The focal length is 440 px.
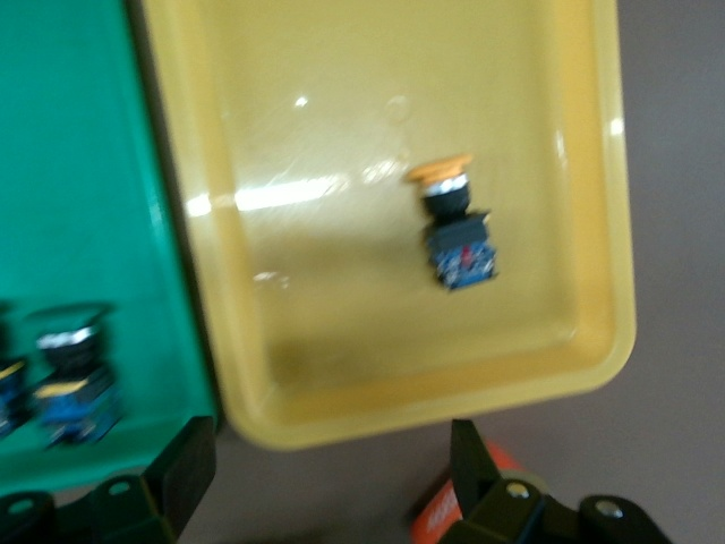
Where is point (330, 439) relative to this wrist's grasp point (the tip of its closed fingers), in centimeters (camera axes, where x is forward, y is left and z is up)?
(10.9, 1.1, -4.3)

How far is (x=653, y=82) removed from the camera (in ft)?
0.966

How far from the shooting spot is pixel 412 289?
0.961ft

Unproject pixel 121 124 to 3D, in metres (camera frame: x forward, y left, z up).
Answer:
(0.261, 0.146, 0.090)

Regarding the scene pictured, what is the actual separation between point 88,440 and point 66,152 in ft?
0.561

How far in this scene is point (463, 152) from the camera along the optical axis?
0.285m

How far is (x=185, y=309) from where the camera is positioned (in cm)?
25.8

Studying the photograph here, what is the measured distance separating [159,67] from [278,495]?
27.9 cm

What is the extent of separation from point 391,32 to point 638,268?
23.4cm

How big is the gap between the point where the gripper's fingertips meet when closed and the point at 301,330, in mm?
130

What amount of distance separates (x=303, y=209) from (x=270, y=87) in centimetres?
7.6

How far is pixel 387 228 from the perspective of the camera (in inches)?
11.26

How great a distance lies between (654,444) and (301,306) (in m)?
0.285

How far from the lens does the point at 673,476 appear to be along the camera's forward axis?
0.334 m

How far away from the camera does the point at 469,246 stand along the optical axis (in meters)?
0.265

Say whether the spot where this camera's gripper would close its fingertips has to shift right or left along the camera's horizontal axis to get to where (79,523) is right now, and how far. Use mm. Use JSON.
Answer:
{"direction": "left", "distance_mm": 56}

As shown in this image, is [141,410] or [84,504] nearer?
[84,504]

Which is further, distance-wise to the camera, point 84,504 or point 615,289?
point 615,289

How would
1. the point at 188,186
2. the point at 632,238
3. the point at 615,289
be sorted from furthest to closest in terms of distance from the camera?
the point at 632,238 > the point at 615,289 > the point at 188,186

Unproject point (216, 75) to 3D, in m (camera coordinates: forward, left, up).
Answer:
(0.263, 0.090, 0.120)

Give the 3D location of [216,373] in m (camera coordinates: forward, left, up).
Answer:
(0.282, 0.096, -0.064)

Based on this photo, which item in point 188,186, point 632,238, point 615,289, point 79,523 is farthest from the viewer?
point 632,238

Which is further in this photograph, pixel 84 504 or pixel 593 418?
pixel 593 418

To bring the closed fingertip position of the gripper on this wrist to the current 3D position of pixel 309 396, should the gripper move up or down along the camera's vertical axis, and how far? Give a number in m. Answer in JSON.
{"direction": "down", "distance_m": 0.021}

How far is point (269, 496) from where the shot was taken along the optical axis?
0.302 meters

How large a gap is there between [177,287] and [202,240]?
0.105ft

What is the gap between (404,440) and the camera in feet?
1.008
